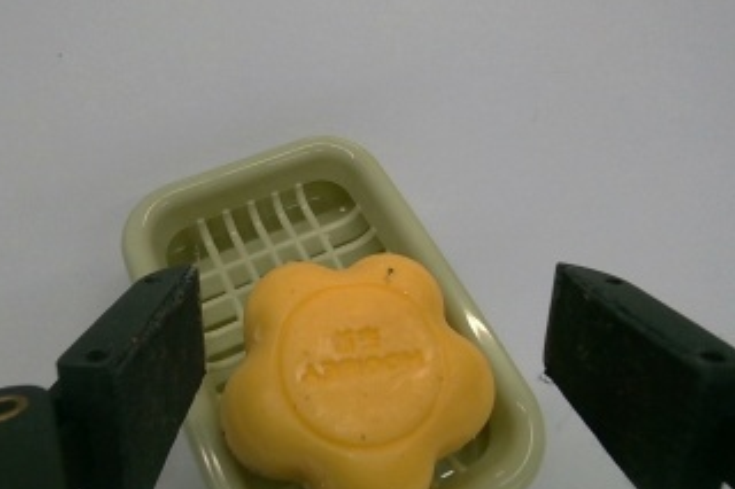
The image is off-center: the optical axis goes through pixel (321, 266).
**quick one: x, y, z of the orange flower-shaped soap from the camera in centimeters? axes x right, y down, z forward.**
(0.8, 2.7, 10.9)

